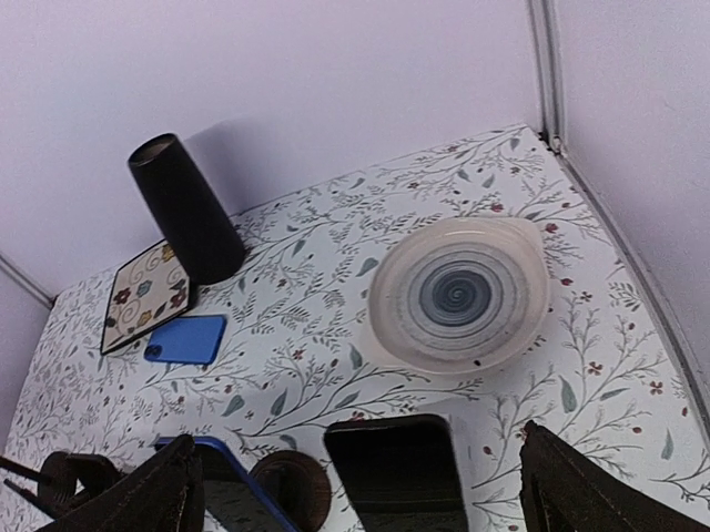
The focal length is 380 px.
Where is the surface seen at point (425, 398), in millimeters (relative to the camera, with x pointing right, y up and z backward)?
(63, -122, -325)

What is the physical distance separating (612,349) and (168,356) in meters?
0.529

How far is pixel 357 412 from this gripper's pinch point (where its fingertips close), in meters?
0.262

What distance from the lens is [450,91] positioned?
1.585ft

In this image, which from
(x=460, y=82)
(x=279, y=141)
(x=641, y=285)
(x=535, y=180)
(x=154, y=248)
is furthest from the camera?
(x=154, y=248)

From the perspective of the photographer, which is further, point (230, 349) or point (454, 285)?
point (230, 349)

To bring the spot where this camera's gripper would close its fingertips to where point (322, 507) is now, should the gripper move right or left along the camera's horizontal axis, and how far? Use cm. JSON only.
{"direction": "left", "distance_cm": 3.2}

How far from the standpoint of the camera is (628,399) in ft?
0.817

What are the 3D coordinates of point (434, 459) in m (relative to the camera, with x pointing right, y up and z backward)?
(0.042, -0.105, -0.182)

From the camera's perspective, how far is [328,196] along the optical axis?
56.7 cm

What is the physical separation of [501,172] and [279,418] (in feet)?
1.333

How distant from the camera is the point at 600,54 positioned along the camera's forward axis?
311mm

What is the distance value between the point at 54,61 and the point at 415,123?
1.856 feet

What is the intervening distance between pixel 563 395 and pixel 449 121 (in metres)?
0.405

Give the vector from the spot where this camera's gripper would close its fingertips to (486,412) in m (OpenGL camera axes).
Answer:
(0.111, -0.076, -0.202)

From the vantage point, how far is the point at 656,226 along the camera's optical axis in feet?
1.035

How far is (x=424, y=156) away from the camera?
54.7cm

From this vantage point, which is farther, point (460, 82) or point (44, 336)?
point (44, 336)

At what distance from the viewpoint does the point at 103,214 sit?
61.1 cm

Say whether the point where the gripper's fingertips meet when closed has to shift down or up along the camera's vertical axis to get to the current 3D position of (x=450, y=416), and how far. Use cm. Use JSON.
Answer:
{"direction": "down", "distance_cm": 8.1}

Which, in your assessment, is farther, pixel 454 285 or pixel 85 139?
pixel 85 139

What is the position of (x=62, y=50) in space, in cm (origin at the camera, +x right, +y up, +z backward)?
(-43.1, 31.4, -37.5)

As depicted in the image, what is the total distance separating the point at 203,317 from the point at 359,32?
0.435 metres

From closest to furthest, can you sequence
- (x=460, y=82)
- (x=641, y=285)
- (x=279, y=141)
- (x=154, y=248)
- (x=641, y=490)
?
(x=641, y=490) → (x=641, y=285) → (x=460, y=82) → (x=279, y=141) → (x=154, y=248)

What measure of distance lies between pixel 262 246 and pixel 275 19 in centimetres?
32.1

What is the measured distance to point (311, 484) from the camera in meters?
0.301

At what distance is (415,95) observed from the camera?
19.30 inches
